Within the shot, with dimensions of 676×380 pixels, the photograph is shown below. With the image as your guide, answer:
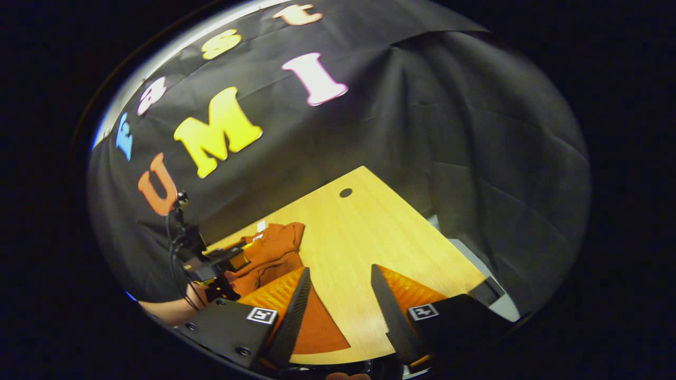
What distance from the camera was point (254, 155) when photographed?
24.08 inches

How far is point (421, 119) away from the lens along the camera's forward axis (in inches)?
28.02

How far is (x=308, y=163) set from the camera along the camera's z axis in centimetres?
71.5

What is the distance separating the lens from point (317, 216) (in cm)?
63.0

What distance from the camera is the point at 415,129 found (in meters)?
0.749

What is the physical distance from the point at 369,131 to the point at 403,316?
0.773 metres

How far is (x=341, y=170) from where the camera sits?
0.775 metres

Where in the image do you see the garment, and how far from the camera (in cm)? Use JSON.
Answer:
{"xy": [274, 250], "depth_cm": 50.9}

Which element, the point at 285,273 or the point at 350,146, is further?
the point at 350,146

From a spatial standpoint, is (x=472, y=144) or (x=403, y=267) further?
(x=472, y=144)

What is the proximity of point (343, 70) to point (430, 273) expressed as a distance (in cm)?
85.3

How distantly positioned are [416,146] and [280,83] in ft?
2.445

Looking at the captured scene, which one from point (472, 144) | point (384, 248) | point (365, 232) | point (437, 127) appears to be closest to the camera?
point (384, 248)

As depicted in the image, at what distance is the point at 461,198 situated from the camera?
29.63 inches

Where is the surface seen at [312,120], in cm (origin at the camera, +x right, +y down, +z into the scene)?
(-10.6, -34.2, 62.4)

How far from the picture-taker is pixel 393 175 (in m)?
0.854

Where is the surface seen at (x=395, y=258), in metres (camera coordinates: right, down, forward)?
(0.133, 0.173, 0.358)

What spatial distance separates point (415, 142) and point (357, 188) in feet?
1.471
